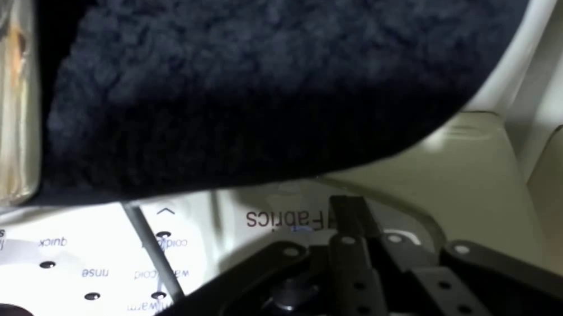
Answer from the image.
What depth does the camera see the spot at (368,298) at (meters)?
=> Around 0.092m.
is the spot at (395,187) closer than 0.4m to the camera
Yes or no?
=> yes
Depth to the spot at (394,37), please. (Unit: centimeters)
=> The camera is 7.7cm from the spot at (394,37).
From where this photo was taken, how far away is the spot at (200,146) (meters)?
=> I'd estimate 0.088m.
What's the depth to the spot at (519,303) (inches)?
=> 4.1in, roughly.
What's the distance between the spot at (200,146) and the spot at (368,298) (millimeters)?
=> About 51mm apart.
